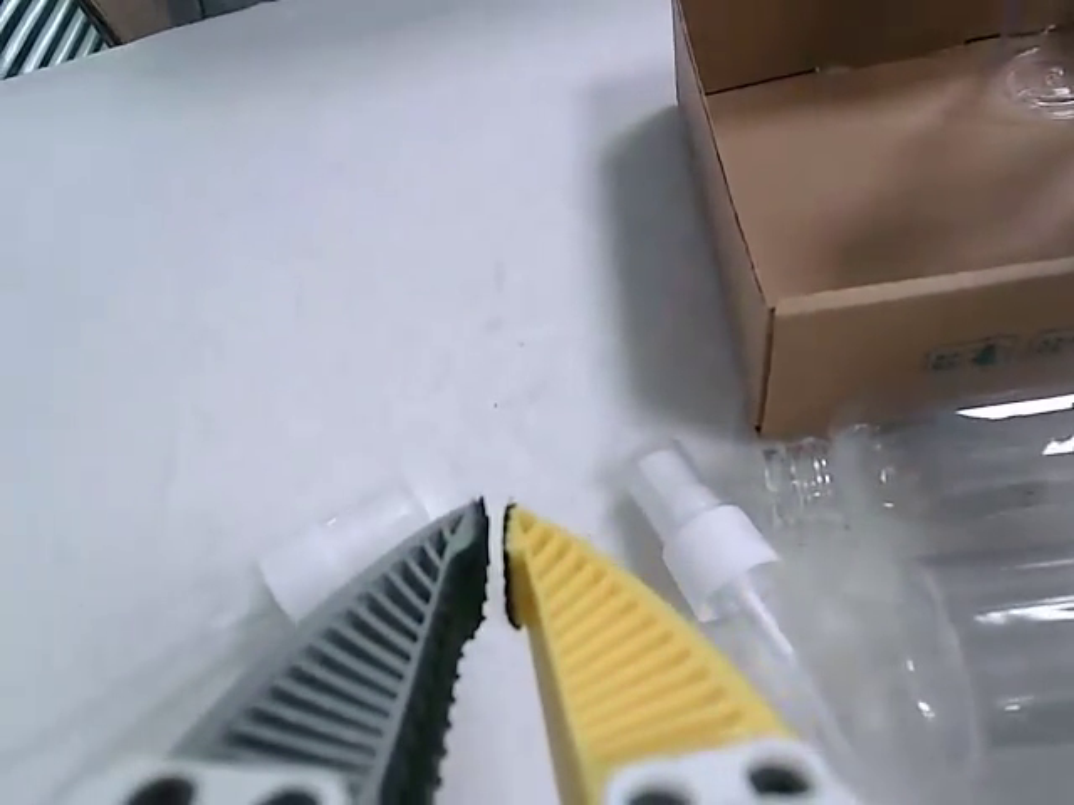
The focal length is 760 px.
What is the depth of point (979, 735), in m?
0.147
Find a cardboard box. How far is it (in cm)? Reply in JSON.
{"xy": [893, 205], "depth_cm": 22.5}
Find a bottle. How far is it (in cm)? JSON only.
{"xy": [826, 654], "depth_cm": 16.2}
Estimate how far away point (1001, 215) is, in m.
0.217
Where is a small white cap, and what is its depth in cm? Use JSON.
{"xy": [311, 566], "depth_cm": 18.9}
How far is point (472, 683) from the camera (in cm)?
17.8
